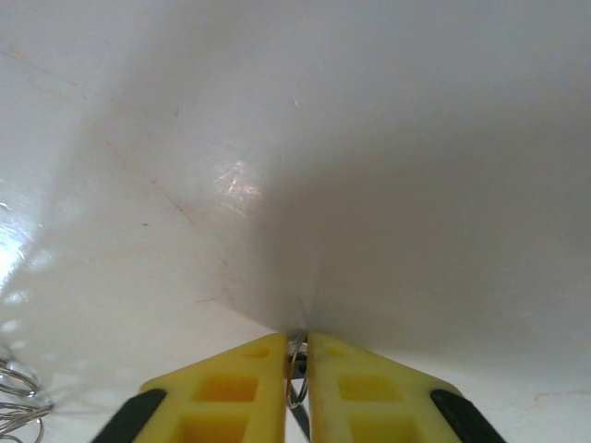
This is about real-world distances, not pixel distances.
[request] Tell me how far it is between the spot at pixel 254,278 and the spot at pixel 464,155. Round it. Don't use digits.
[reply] five centimetres
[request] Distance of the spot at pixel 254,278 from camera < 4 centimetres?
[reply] no
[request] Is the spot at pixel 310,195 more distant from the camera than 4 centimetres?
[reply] yes
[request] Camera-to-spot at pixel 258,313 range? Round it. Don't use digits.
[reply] ten centimetres
